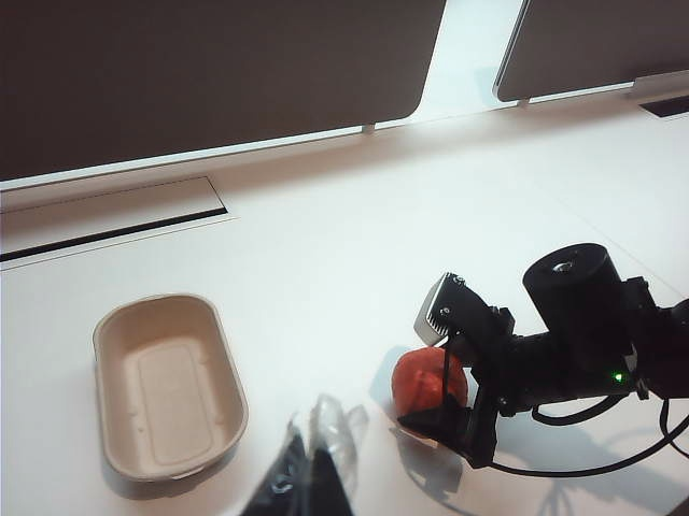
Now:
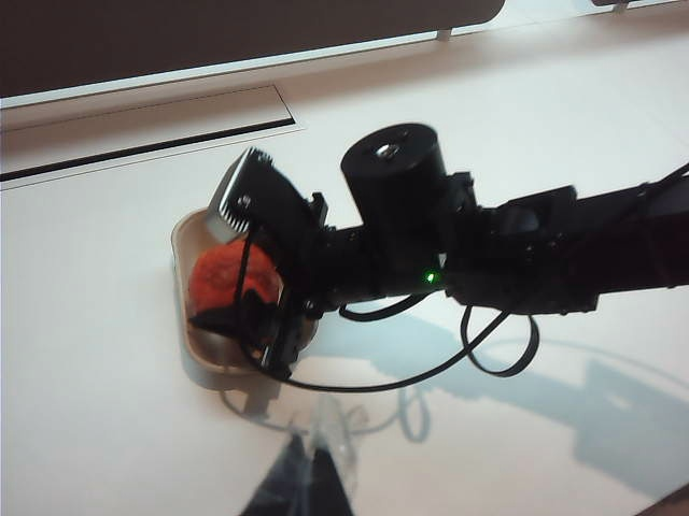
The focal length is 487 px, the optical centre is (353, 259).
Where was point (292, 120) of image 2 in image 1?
[224, 210]
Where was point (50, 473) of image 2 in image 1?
out of view
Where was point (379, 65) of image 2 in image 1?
[309, 156]
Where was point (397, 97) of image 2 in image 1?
[327, 186]
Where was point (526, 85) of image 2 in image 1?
[445, 173]
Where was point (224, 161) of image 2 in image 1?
[154, 253]
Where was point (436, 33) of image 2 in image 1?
[361, 128]
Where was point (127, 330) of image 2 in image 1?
[41, 440]
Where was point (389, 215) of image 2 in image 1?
moved
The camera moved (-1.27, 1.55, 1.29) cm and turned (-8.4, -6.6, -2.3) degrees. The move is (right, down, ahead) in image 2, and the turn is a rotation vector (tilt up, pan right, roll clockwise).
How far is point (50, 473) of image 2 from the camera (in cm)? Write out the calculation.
In image 1: out of view, so can't triangulate
Depth ≈ 38.3 cm
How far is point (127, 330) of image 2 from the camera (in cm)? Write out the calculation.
In image 1: (41, 440)
Lens distortion: small
With the camera's turn undone = (41, 440) rotated by (8.4, 6.6, 2.3) degrees = (120, 344)
Parallax in y = 344 - 330 = 14 px
Pixels from centre = 344 - 259 = 85 px
Depth = (focal length · move down - pixels from centre · move ahead) / parallax = (487 · 1.55 - 85 · 1.29) / 14 = (754.85 - 109.65) / 14 = 645.2 / 14 = 46.1 cm
